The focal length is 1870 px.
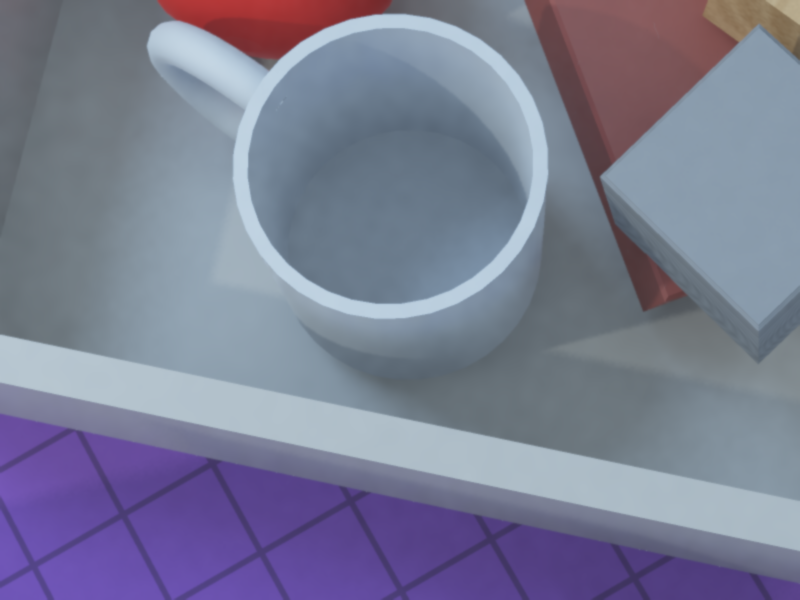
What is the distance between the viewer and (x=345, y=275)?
0.457 meters

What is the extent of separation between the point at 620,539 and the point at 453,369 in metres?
0.058

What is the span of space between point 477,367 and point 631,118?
75mm

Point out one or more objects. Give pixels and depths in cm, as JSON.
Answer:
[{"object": "mug", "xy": [381, 183], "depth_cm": 46.1}]

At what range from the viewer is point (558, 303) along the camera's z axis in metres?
0.457

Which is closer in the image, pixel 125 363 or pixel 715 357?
pixel 125 363

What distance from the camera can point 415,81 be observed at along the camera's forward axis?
1.397 ft

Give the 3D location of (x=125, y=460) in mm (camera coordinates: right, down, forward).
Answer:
(-67, 39, 458)

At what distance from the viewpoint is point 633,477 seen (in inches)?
14.78

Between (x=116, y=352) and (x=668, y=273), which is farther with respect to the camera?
(x=116, y=352)

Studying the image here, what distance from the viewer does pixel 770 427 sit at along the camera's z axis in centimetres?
44.8

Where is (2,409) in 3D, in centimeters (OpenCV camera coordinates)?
(-9.6, 2.6, 45.0)

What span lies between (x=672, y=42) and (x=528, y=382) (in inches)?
3.52

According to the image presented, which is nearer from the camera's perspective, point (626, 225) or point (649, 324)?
point (626, 225)

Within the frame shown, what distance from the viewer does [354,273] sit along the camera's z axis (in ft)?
1.500

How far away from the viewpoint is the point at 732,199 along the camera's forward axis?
37.4 centimetres

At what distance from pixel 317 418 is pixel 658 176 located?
3.35 inches

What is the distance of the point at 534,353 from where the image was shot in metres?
0.455
